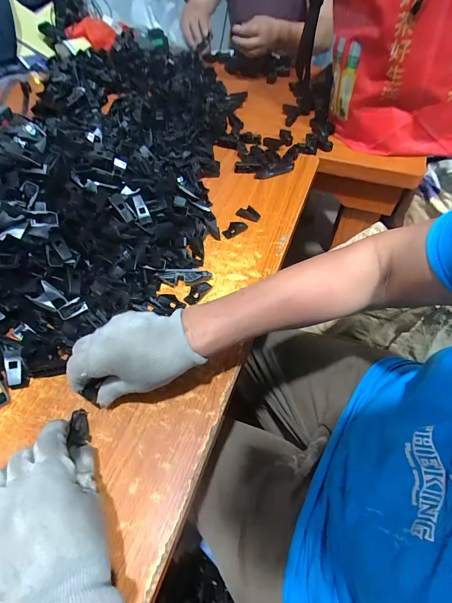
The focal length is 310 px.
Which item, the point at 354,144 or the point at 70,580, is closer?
the point at 70,580

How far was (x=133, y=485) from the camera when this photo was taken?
11.70 inches

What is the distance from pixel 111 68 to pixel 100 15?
0.35 metres

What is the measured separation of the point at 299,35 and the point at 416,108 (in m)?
0.55

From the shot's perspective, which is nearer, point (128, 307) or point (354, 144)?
point (128, 307)

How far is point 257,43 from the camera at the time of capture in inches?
32.95

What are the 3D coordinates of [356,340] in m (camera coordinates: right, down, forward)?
(0.242, 0.073, 0.571)

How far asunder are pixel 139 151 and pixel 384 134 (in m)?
0.47

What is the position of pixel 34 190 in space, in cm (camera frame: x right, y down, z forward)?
(-24.2, -14.0, 38.8)

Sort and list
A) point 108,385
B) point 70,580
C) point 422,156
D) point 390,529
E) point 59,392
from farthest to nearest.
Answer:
point 422,156
point 59,392
point 108,385
point 390,529
point 70,580

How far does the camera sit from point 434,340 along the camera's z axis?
49.1 centimetres

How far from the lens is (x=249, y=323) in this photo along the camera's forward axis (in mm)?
305

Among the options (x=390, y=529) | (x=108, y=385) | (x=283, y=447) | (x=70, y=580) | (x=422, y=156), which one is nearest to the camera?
(x=70, y=580)

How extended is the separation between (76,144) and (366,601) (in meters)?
0.59

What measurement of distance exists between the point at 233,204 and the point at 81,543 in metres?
0.48

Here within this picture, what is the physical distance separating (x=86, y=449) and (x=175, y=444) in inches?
3.36

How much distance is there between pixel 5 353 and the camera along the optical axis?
357 mm

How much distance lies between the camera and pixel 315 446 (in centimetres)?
41.0

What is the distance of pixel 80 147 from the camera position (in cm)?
43.6

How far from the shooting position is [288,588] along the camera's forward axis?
319mm

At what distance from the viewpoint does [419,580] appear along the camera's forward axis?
7.90 inches

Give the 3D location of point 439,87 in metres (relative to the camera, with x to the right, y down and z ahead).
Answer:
(0.371, -0.371, 0.535)
